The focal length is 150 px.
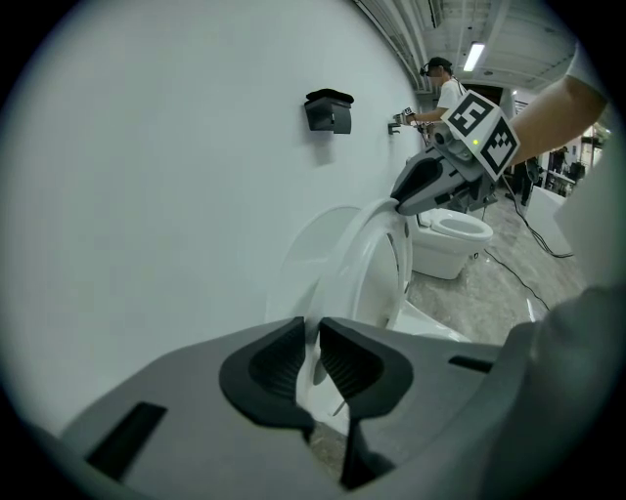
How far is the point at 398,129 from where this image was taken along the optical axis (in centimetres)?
125.8

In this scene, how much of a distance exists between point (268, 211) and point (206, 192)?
19.3 centimetres

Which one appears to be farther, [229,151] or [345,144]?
[345,144]

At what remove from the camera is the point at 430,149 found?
0.551 feet

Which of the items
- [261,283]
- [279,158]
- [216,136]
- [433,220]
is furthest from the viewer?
[433,220]

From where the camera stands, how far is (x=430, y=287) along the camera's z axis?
0.897 m

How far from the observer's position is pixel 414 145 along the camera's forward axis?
186.2cm

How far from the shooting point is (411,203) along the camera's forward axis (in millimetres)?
176

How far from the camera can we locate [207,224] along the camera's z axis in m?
0.339

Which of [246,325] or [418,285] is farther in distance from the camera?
[418,285]

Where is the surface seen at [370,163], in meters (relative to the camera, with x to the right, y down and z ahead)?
(0.390, -0.570, 0.891)

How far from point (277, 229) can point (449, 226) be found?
3.597ft

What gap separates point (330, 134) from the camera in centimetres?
57.1

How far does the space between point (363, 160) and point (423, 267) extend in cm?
89.3

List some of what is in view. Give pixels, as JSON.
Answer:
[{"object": "seat", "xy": [377, 254]}, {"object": "person", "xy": [445, 83]}]

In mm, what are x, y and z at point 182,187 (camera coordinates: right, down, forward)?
(-312, -143, 273)

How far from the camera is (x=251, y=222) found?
429 mm

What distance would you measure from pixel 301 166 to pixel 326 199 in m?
0.193
